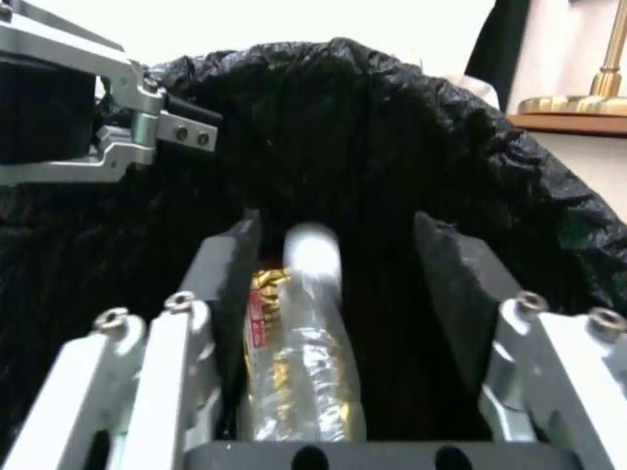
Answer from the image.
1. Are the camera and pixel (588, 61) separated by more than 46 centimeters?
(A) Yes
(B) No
A
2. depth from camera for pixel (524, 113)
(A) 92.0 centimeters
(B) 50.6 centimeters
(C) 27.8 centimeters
B
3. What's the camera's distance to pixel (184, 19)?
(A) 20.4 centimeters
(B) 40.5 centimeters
B
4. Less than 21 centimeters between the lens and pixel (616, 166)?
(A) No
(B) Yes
A
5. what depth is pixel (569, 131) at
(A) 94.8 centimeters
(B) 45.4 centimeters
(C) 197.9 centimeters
B
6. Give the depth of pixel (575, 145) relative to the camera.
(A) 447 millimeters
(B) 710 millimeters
A
